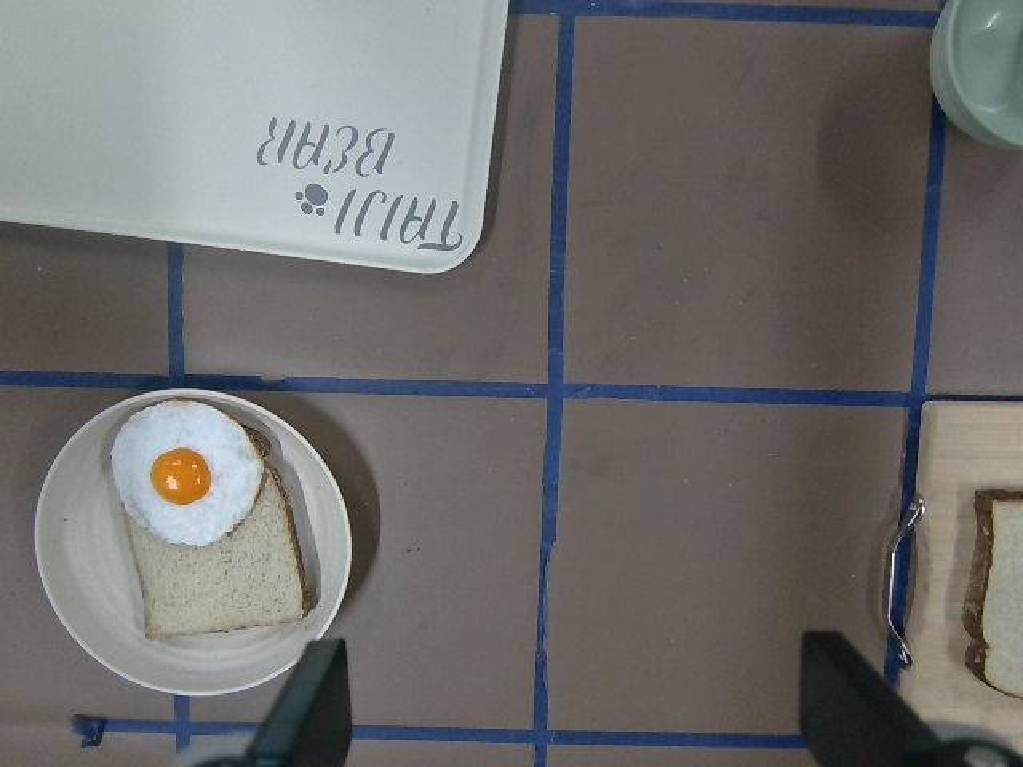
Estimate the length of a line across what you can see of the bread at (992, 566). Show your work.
Real size ≈ 12.9 cm
Endpoints: (992, 489), (992, 686)
Size in pixels = 686 − 489 = 197 px
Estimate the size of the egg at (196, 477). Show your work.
Real size ≈ 9.4 cm
Endpoints: (122, 428), (247, 512)
Size in pixels = √((247 − 122)² + (512 − 428)²) = 151 px
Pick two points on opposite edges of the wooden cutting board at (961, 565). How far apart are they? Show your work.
Real size ≈ 21.7 cm
Endpoints: (961, 403), (961, 723)
Size in pixels = 723 − 403 = 320 px
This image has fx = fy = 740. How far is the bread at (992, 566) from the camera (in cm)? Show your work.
Distance from the camera = focal length × real size ÷ size in pixels = 740 × 12.9 ÷ 197 = 48.5 cm
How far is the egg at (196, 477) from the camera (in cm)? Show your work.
Distance from the camera = focal length × real size ÷ size in pixels = 740 × 9.4 ÷ 151 = 46.1 cm
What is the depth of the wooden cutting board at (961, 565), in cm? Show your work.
Distance from the camera = focal length × real size ÷ size in pixels = 740 × 21.7 ÷ 320 = 50.2 cm
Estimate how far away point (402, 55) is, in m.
0.460
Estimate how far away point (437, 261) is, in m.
0.474
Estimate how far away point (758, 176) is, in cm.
47.1
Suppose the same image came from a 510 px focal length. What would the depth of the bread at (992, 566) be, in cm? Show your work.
Distance from the camera = focal length × real size ÷ size in pixels = 510 × 12.9 ÷ 197 = 33.4 cm
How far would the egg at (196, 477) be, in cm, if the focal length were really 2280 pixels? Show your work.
Distance from the camera = focal length × real size ÷ size in pixels = 2280 × 9.4 ÷ 151 = 141.9 cm
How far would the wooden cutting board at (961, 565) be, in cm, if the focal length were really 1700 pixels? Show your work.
Distance from the camera = focal length × real size ÷ size in pixels = 1700 × 21.7 ÷ 320 = 115.3 cm
